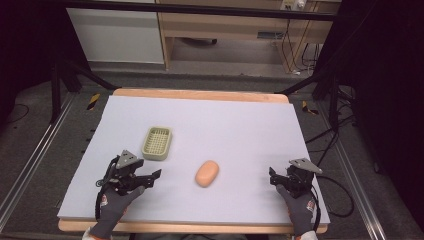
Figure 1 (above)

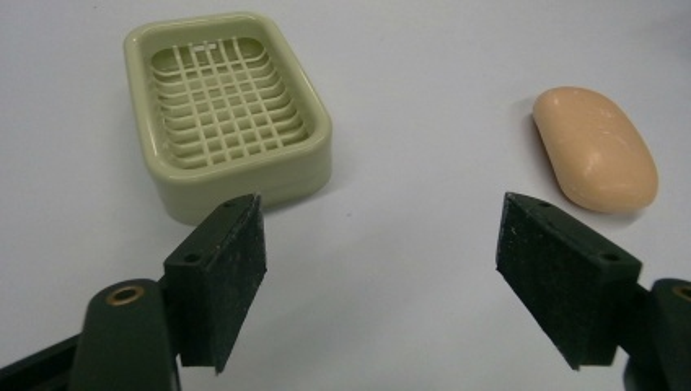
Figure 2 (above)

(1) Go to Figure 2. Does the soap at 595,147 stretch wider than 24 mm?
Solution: Yep
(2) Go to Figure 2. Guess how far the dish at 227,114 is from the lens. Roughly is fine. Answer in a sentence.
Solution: From the look of it, the dish at 227,114 is 194 mm from the camera.
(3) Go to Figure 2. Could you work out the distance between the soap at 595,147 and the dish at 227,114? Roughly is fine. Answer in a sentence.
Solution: A string stretched from the soap at 595,147 to the dish at 227,114 would measure 202 mm.
